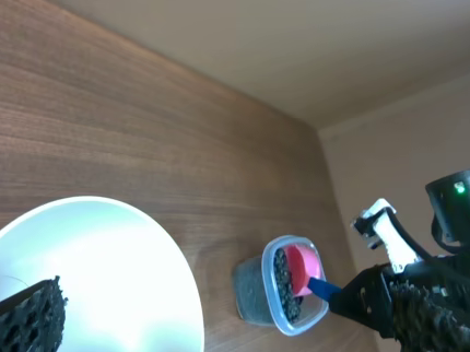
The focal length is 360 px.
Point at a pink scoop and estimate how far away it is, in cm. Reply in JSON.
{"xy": [303, 260], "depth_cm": 50.5}
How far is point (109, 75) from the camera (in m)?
0.41
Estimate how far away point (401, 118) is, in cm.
83.5
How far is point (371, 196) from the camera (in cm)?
86.6
